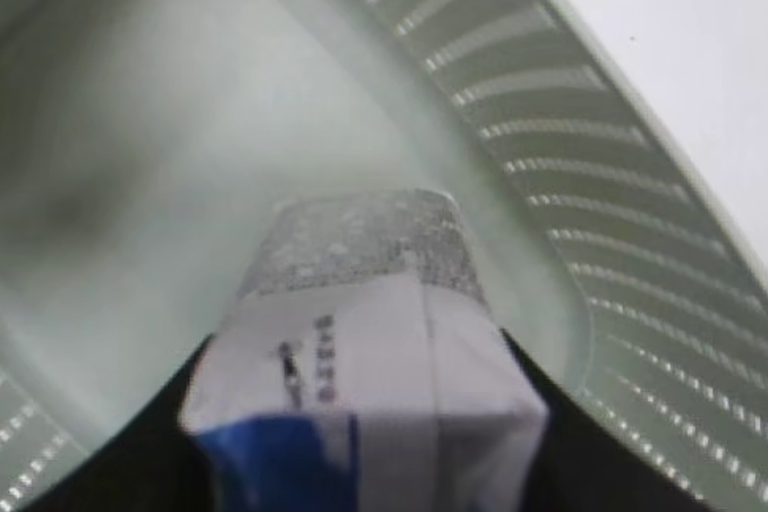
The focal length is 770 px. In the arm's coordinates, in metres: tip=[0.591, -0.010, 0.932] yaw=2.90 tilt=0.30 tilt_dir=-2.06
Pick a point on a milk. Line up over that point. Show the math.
Milk: pixel (362, 419)
Spot straight below the gripper: (357, 396)
Error right in the image ≈ -0.003 m
Error up in the image ≈ 0.011 m, ignoring height (the point only appears below the landing spot because of the viewpoint)
Image right, in the arm's axes = (cos(yaw), sin(yaw)) = (cos(2.90), sin(2.90)) = (-0.971, 0.239)
Image up, in the arm's axes = (-sin(yaw), cos(yaw)) = (-0.239, -0.971)
Move = error right * image right + error up * image up = -0.003 * (-0.971, 0.239) + 0.011 * (-0.239, -0.971) = (0.000, -0.011) m
Goal = tip + move = (0.591, -0.010) + (0.000, -0.011) = (0.591, -0.021) m
Distance to move = sqrt(0.000^2 + (-0.011)^2) = 0.011 m
Lined up to begin with (within 0.02 m)? 0.011 < 0.02, so yes
